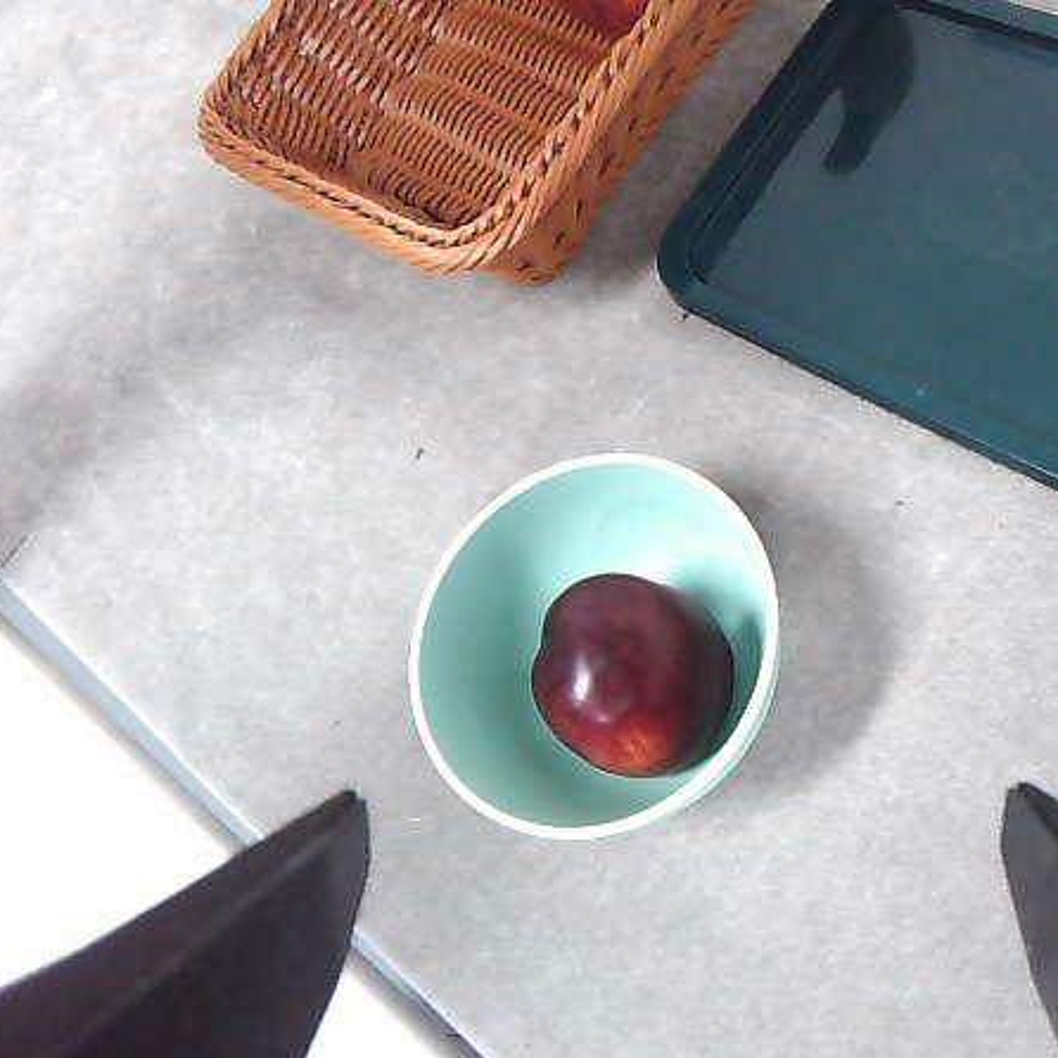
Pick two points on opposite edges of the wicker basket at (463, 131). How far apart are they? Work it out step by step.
Physical size ≈ 18.4 cm
Edges: (202, 141), (644, 141)
Size in pixels = 644 − 202 = 442 px
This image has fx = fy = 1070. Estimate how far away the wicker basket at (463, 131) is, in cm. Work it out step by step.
Depth = focal length × physical size / size in pixels = 1070 × 18.4 / 442 = 44.5 cm
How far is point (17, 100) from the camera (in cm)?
62.3
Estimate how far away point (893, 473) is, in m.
0.368
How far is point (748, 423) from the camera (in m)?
0.394
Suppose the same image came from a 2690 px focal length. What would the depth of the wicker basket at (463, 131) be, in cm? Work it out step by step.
Depth = focal length × physical size / size in pixels = 2690 × 18.4 / 442 = 112.0 cm
